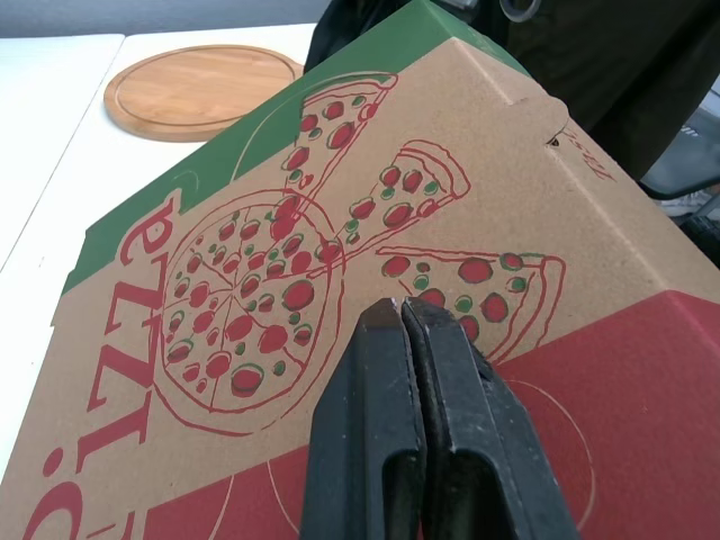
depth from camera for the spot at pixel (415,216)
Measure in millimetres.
About 121mm.
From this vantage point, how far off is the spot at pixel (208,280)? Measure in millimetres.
I'd estimate 155mm.
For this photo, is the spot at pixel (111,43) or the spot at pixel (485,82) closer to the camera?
The spot at pixel (485,82) sits closer.
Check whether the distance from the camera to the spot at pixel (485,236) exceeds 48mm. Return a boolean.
True
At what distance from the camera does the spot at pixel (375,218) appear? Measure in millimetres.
The camera is 128mm from the spot at pixel (375,218).
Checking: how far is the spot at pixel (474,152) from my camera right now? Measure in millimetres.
About 120mm.
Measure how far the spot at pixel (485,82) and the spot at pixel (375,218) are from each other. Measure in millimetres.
Somewhere around 52mm.
